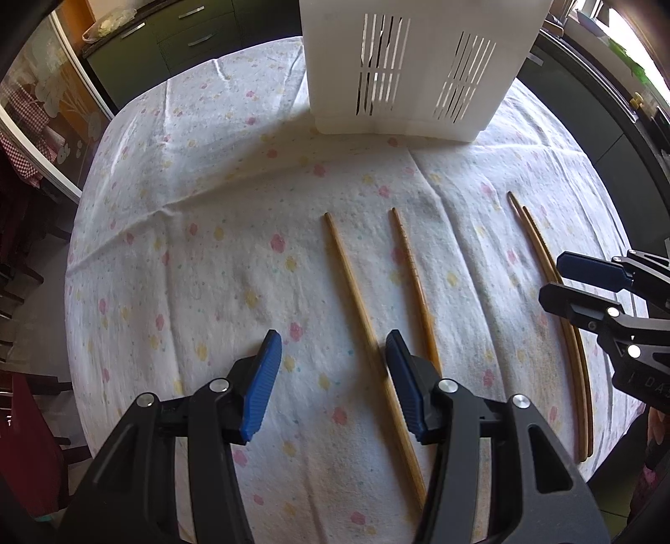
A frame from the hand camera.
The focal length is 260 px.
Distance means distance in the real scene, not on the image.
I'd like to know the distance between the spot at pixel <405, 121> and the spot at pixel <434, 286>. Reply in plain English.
Roughly 11.5 cm.
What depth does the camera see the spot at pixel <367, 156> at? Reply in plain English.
The depth is 16.0 cm.
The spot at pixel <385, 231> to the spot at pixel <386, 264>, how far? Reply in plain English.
roughly 2.0 cm
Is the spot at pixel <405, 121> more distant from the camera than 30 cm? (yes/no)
No
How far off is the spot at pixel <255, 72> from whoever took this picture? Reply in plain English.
Roughly 20.2 cm.
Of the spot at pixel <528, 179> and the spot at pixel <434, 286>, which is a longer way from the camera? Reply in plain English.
The spot at pixel <528, 179> sits farther back.
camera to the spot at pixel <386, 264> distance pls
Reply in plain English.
13.7 cm.
